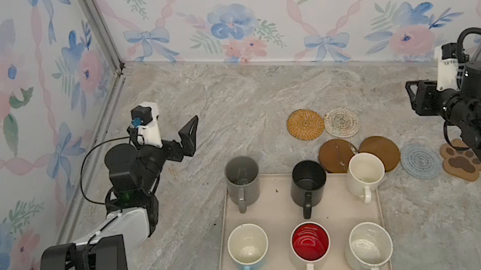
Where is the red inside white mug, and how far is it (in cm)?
(310, 241), 85.3 cm
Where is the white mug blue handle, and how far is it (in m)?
(247, 245), 0.847 m
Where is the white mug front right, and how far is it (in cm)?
(370, 245), 85.2 cm
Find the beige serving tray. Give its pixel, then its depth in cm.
(339, 210), 92.5 cm
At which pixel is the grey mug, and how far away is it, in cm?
(242, 172), 87.8 cm
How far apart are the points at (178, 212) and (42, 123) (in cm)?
38.7
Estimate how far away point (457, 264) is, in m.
0.843
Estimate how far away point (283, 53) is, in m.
1.233
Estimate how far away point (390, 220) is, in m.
0.905
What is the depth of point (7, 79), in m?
0.754
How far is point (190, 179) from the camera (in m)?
0.973
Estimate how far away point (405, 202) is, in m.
0.938
